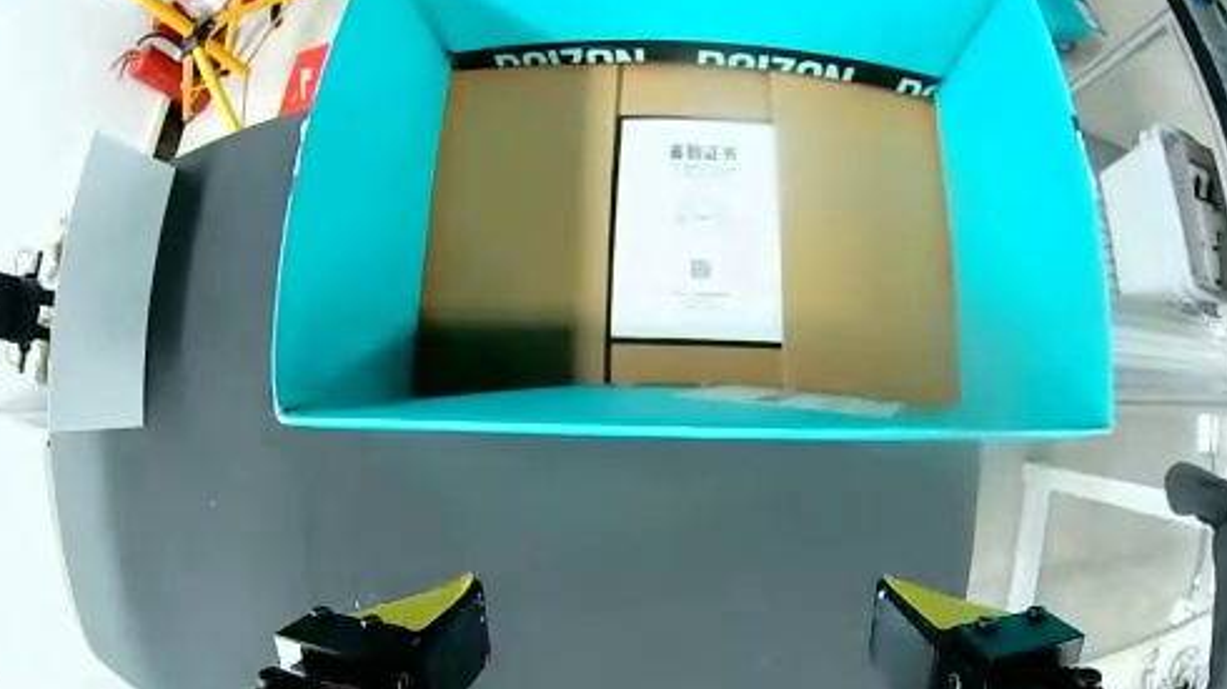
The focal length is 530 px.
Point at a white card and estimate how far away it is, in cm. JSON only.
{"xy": [694, 191], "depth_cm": 34.7}
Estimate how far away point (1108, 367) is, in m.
0.197
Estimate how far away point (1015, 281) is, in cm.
27.0
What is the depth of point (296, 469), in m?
0.347
